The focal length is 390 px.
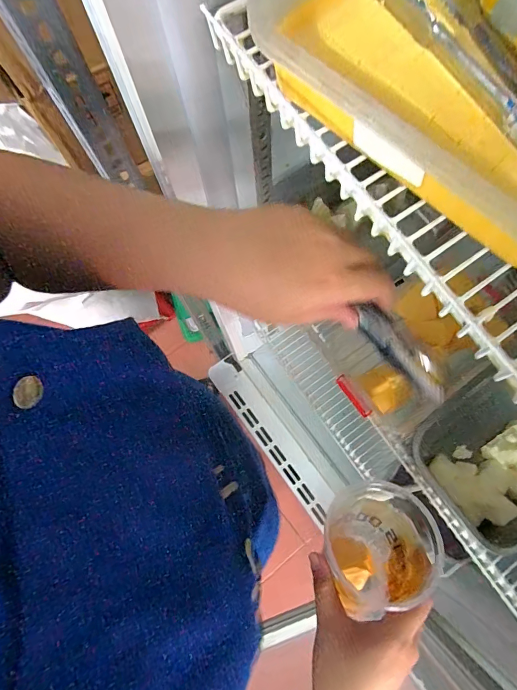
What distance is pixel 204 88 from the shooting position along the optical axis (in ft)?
1.135

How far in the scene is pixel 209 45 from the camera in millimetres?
313

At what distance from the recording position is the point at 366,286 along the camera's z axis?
247mm

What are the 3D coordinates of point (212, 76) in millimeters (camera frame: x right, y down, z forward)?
(-35, -219, 337)

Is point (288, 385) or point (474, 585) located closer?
point (474, 585)

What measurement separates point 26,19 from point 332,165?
26.7 cm

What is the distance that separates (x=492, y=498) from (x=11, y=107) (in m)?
0.703

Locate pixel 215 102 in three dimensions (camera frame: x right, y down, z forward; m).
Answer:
(-0.034, -0.212, 0.359)

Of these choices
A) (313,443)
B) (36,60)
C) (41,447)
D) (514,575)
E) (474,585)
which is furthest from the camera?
(313,443)

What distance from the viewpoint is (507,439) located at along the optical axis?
0.412m

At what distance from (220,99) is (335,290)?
23.1 cm

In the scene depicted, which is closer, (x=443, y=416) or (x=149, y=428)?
(x=149, y=428)

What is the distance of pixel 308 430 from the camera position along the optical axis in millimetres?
980

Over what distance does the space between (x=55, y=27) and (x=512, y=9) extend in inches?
12.92

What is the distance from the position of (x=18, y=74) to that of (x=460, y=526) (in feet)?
2.275

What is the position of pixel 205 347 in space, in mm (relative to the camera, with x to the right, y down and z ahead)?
(-166, 15, 1304)

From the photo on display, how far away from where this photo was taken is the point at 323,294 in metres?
0.238

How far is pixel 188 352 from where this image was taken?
130.7 cm

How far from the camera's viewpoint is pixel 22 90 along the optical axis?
0.477 meters

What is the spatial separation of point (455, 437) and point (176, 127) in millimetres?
428

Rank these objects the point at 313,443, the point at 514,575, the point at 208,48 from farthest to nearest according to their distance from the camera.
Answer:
1. the point at 313,443
2. the point at 514,575
3. the point at 208,48

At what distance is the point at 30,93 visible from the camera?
0.482 m
